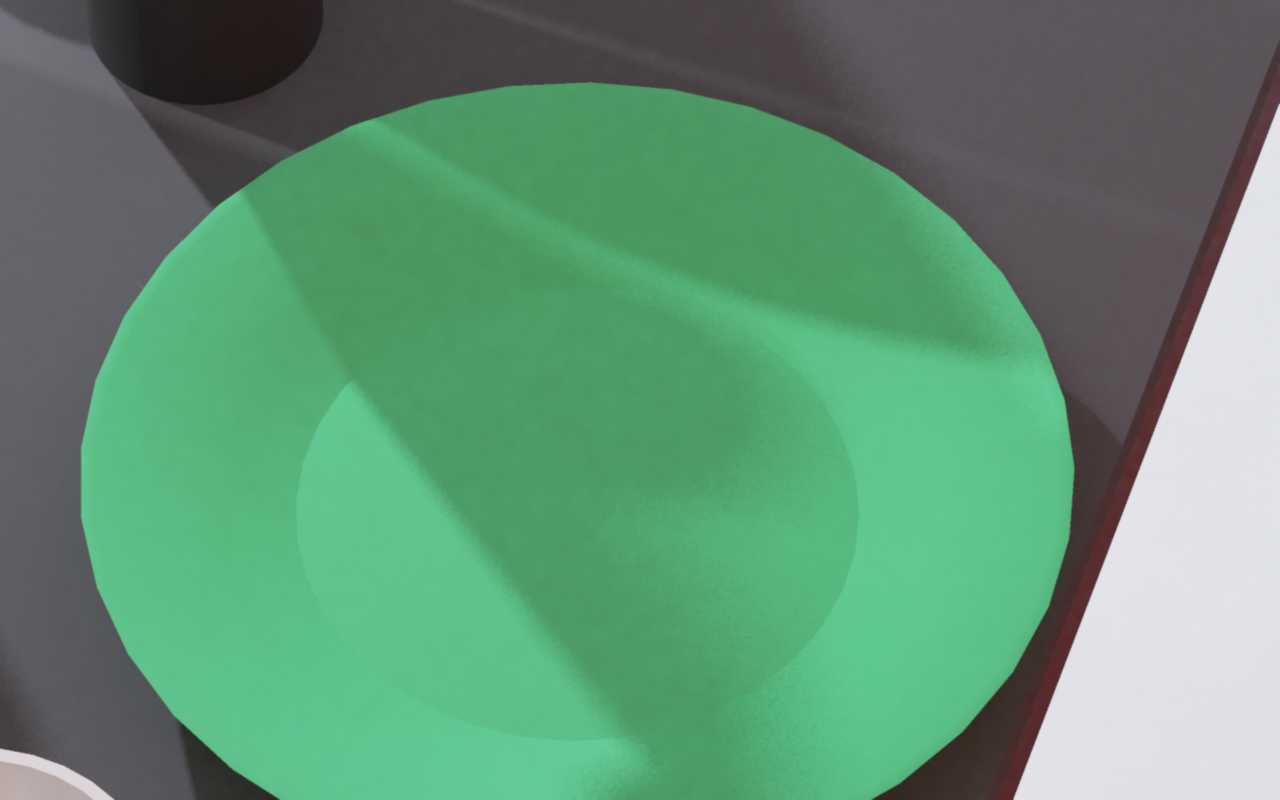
Query: depth of the plate at pixel 576,461
Report lengths in m. Just the number.
Result: 1.29
Query: depth of the surface at 607,250
Report lengths in m. Just the number.
Result: 1.32
Query: depth of the surface at 463,742
Report lengths in m. Just the number.
Result: 1.24
Query: depth of the surface at 322,387
Report lengths in m. Just the number.
Result: 1.30
Query: depth of the surface at 640,397
Report lengths in m. Just the number.
Result: 1.30
